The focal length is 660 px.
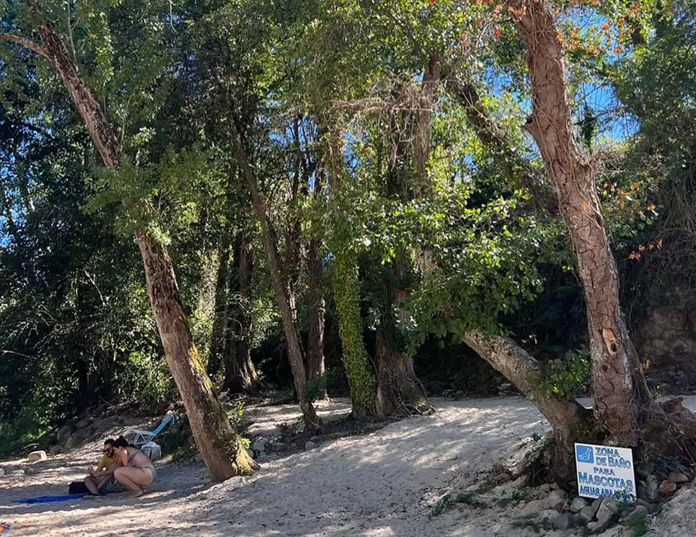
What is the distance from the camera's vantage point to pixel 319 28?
30.2 feet

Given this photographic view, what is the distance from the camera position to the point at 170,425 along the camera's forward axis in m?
14.2

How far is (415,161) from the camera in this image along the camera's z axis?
8.46 metres

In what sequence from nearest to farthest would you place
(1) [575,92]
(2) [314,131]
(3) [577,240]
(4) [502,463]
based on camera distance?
(3) [577,240]
(4) [502,463]
(1) [575,92]
(2) [314,131]

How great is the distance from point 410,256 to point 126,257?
762cm

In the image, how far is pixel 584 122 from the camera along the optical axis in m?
11.1

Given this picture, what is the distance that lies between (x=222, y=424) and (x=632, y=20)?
8.14 meters

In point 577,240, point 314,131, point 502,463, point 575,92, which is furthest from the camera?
point 314,131

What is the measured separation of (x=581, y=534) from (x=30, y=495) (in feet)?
29.0

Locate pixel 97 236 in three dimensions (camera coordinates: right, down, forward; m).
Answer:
(-5.31, -0.68, 13.89)

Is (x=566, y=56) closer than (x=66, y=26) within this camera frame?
Yes

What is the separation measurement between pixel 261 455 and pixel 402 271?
4026 millimetres

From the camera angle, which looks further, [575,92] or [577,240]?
[575,92]

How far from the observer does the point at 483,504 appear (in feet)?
21.2

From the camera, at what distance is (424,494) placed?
7.51 metres

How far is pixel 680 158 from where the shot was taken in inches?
420

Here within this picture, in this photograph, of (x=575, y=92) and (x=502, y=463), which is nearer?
(x=502, y=463)

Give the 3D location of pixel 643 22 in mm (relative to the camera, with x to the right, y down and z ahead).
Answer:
(4179, -3489, 9281)

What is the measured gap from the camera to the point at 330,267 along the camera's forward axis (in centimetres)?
1216

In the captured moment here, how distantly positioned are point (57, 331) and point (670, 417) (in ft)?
43.9

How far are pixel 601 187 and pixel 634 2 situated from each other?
277cm

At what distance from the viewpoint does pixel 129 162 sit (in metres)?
9.24

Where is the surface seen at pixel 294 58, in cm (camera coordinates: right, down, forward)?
(-82, -324, 1013)
